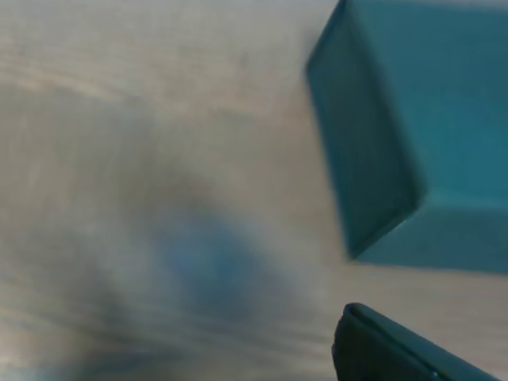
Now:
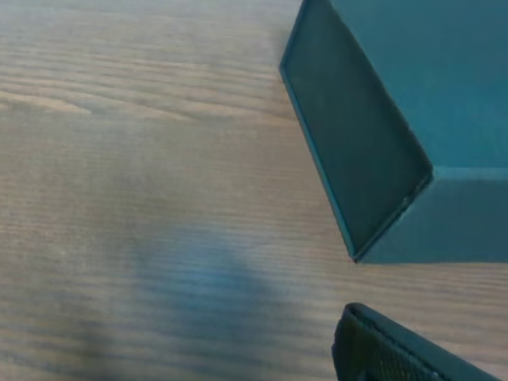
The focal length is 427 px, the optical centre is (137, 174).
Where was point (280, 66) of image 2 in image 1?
[305, 68]
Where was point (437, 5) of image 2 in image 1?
[463, 28]
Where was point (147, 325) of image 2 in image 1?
[162, 299]
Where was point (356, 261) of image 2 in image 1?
[353, 258]
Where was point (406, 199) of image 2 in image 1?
[402, 214]
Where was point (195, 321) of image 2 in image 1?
[204, 299]
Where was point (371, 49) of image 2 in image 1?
[391, 70]
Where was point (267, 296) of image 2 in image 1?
[269, 284]
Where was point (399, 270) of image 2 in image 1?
[390, 271]
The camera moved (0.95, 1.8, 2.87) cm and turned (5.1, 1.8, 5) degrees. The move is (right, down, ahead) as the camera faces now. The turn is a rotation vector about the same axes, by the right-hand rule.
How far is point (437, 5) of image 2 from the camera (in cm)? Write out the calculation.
Match in image 1: (463, 28)
Lens distortion: too large to triangulate
Depth by eye: about 27.4 cm
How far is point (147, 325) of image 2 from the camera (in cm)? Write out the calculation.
Match in image 1: (162, 299)
Lens distortion: small
Without the rotation = (162, 299) rotated by (-5.1, -1.8, -5) degrees = (162, 339)
Disparity in x = 162 - 147 = 15 px
Pixels from centre = 162 - 137 = 25 px
Depth = (focal length * move right - pixels from centre * move ahead) / disparity = (427 * 0.95 - 25 * 2.87) / 15 = (405.65 - 71.75) / 15 = 333.9 / 15 = 22.3 cm
